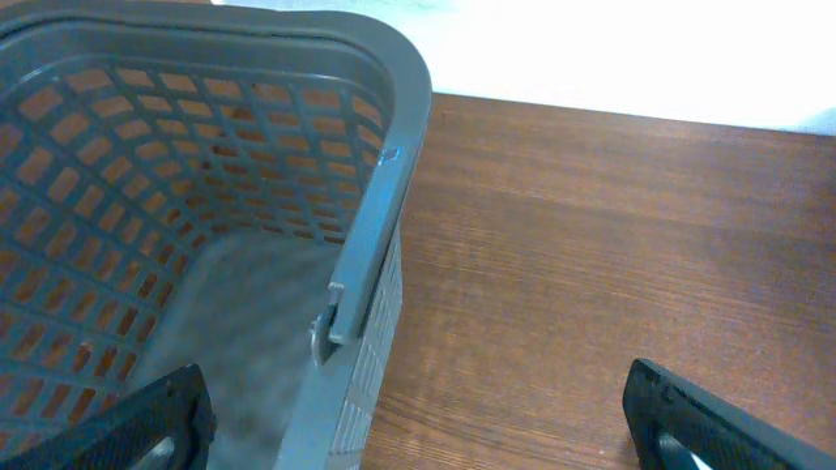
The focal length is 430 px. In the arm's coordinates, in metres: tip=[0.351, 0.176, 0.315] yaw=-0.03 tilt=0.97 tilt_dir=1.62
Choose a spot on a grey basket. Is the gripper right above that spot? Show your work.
Grey basket: at (213, 125)
Where the gripper would land: (456, 452)
Gap right in the picture ~ -0.180 m
Gap up in the picture ~ 0.224 m
Picture right, in the arm's axes = (cos(yaw), sin(yaw)) = (cos(-0.03), sin(-0.03)) = (1.000, -0.030)
Picture up, in the arm's axes = (-sin(yaw), cos(yaw)) = (0.030, 1.000)
Move = gap right * picture right + gap up * picture up = -0.180 * (1.000, -0.030) + 0.224 * (0.030, 1.000) = (-0.173, 0.229) m
Target = tip + move = (0.351, 0.176) + (-0.173, 0.229) = (0.178, 0.405) m
Length of the move = sqrt((-0.173)**2 + 0.229**2) = 0.287 m
Lined up (within 0.02 m)? 0.287 >= 0.02, so no
